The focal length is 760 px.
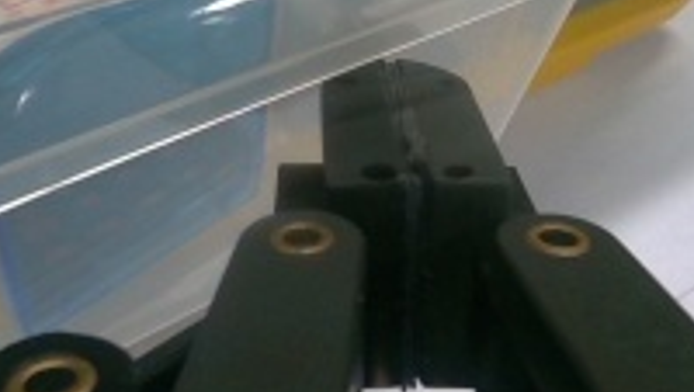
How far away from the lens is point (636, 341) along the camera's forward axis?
0.067 meters

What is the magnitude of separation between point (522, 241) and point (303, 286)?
2.5cm

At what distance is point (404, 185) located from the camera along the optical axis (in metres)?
0.093

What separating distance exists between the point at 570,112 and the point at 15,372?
1.064 feet

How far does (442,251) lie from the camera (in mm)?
94

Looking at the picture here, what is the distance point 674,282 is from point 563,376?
0.855ft

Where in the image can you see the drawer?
(175, 67)

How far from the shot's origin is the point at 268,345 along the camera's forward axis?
0.067 meters

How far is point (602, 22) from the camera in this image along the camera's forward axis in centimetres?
36.4

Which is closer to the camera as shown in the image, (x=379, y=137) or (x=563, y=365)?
(x=563, y=365)

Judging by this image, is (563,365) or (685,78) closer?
(563,365)

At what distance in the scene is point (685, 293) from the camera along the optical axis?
29.9 centimetres

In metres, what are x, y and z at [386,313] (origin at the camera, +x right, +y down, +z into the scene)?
(0.005, 0.015, 0.096)

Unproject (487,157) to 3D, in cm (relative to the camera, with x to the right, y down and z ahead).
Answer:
(1.8, -0.5, 9.8)

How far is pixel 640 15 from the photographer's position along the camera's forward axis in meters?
0.374

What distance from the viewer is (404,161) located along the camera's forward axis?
0.322 feet

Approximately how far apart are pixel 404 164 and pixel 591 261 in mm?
28

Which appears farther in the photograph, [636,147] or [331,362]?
[636,147]
